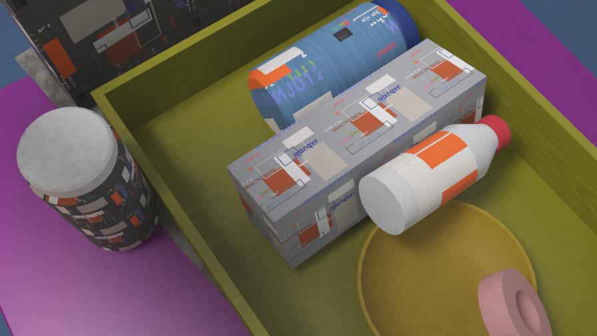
In this picture, how far from the camera is the bottle located at column 431, row 173? Tell me briefly.
Answer: Looks like 40.0 cm.
What depth would a depth sensor at the camera report for the bowl located at column 436, row 272? Tell me briefly.
Answer: It's 46.6 cm away.
If I'm looking through this camera, how far away is the jar located at column 88, row 177? Tell me briefly.
Answer: It's roughly 34.6 cm from the lens.
